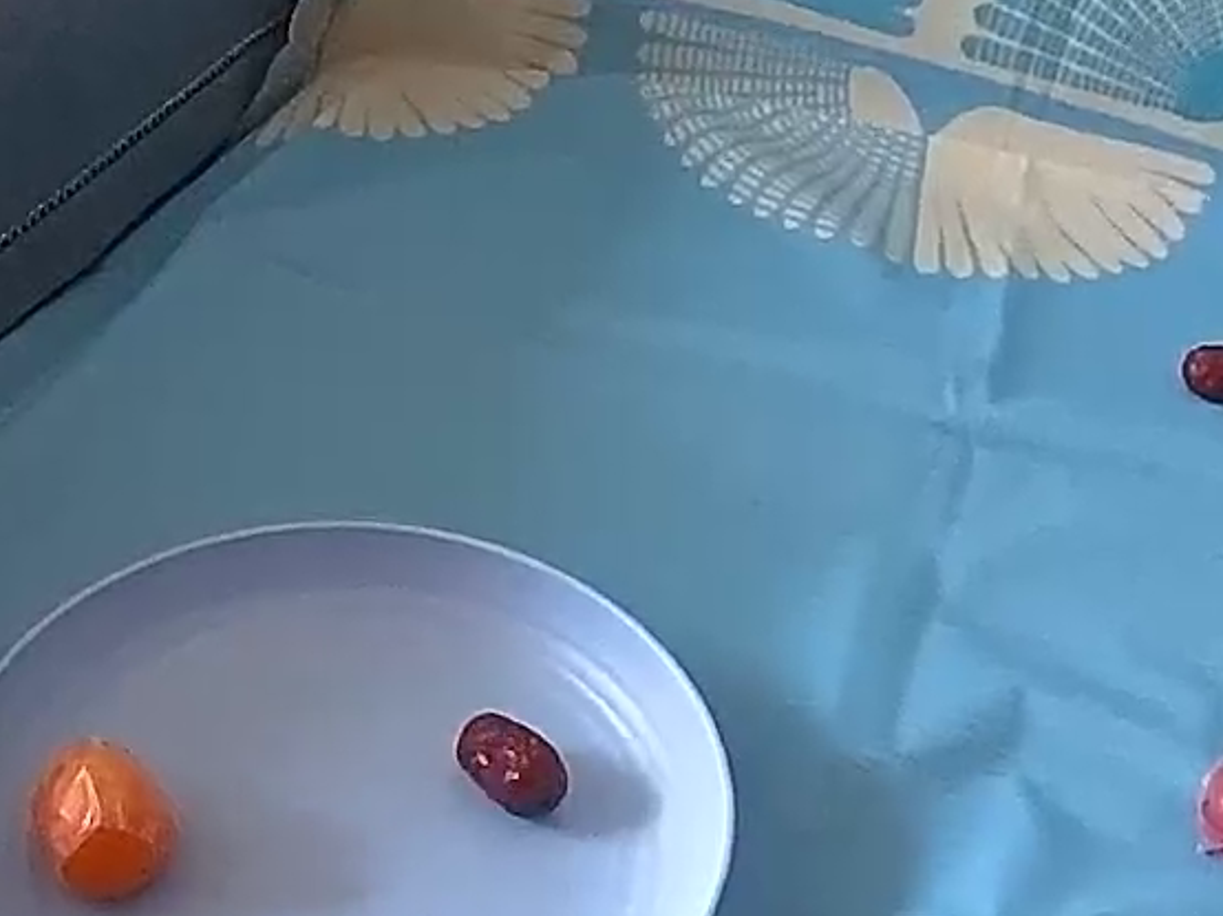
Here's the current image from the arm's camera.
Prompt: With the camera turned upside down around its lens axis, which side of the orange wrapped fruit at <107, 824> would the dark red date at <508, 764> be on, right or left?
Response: left

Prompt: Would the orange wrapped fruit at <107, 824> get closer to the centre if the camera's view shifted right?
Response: no

